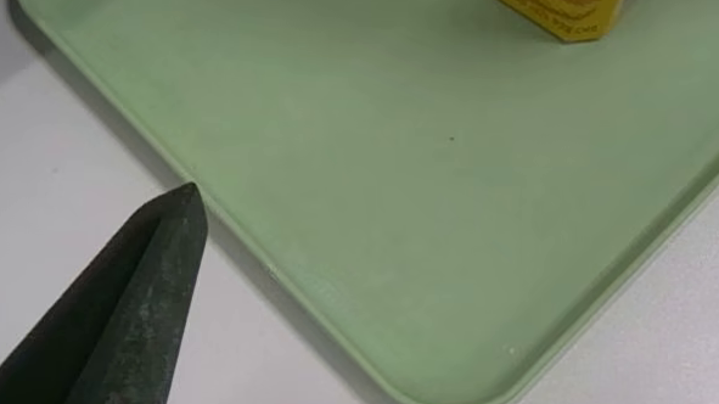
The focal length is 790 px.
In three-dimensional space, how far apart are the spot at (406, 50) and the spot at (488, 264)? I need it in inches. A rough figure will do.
Around 4 inches.
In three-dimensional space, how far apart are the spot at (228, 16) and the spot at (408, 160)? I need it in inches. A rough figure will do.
Around 4 inches.
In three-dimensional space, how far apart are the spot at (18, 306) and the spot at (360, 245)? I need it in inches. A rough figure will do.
Around 5 inches.
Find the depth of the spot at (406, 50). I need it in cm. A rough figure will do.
Around 33 centimeters.
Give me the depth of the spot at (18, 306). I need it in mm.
Around 295 millimeters.
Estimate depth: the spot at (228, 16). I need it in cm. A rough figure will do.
Around 33 centimeters.
